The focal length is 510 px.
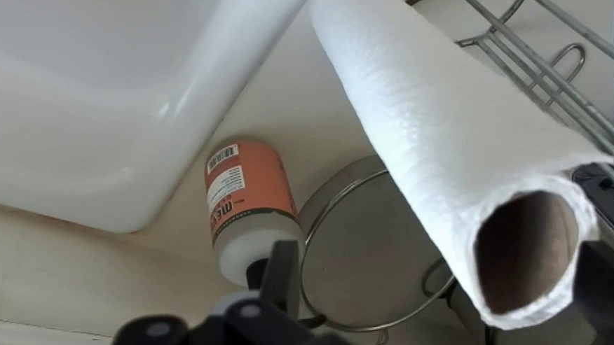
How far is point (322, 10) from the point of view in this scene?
344 mm

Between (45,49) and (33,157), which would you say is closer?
(45,49)

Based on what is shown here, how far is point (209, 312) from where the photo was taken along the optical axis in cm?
47.8

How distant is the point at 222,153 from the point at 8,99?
5.86 inches

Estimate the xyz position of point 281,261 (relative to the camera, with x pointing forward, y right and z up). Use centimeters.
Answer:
(14.0, -0.7, -2.4)

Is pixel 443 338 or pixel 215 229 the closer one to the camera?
pixel 215 229

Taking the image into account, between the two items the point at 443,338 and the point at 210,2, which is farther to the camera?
the point at 443,338

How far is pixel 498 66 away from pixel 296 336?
40.2 centimetres

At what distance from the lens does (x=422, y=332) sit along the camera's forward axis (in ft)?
2.067

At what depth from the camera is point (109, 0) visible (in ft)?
1.167

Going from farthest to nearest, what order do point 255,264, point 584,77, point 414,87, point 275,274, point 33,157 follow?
point 584,77 > point 33,157 > point 255,264 > point 414,87 > point 275,274

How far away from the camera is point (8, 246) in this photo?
0.409 m

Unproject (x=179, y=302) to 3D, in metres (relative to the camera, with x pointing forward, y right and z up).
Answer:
(0.466, -0.114, -0.118)

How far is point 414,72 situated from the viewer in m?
0.235

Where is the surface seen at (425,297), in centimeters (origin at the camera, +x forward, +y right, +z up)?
(61.8, 14.7, -15.5)

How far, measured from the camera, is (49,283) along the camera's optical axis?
41.1cm

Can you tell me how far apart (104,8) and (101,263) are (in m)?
0.210

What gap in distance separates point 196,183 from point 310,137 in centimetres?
10.6

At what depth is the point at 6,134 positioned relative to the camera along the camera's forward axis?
1.262ft

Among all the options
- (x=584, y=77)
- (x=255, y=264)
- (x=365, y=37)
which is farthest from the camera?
(x=584, y=77)

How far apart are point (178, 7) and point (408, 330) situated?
0.446 metres

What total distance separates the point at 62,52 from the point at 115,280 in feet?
0.622

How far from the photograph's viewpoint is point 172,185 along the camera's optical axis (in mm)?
441
